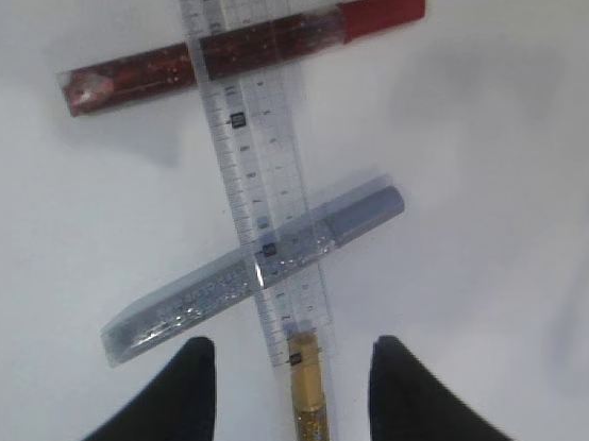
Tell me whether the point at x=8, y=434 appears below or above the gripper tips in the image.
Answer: Below.
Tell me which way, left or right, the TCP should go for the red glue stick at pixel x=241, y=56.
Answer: left
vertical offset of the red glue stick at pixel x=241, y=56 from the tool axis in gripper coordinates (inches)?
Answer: 2.6 up
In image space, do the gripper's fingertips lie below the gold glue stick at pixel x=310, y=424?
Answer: Nope.
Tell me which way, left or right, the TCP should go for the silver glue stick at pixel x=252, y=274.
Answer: left
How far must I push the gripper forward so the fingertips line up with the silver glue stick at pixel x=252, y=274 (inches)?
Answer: 3.4
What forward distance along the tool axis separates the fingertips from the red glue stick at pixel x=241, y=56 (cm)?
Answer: 8.9
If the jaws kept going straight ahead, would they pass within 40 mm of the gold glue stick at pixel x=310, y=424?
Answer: Nope.
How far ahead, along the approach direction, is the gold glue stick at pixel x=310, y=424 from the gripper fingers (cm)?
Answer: 8.6
